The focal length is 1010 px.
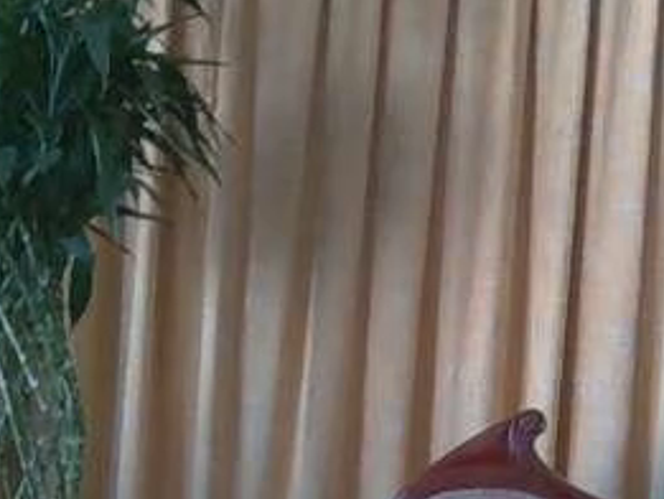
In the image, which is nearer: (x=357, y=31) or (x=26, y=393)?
(x=26, y=393)

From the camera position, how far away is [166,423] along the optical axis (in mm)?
2664

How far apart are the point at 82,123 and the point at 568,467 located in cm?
137.5

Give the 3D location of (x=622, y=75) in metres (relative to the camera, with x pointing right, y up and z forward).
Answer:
(0.730, 0.439, 2.507)

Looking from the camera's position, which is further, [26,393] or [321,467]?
[321,467]

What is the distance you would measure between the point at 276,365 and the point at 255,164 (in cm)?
52.0

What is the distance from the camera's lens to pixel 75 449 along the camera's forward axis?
2.079m

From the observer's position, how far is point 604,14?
8.336ft

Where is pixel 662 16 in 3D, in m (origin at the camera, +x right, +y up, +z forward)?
(0.833, 0.588, 2.511)

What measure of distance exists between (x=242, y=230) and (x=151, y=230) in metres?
0.238

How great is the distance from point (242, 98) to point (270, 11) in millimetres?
233

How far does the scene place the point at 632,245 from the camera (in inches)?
96.35

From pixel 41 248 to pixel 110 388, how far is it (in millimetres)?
749

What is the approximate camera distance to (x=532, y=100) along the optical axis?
255.9 cm

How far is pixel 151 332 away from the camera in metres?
2.686

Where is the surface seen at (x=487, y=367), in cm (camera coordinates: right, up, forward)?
(39.3, -29.9, 250.3)

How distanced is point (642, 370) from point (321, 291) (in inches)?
33.24

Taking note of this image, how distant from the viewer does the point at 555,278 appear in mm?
2487

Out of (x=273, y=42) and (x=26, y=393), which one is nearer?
(x=26, y=393)

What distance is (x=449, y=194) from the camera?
2584 mm

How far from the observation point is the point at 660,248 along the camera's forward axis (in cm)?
244.1
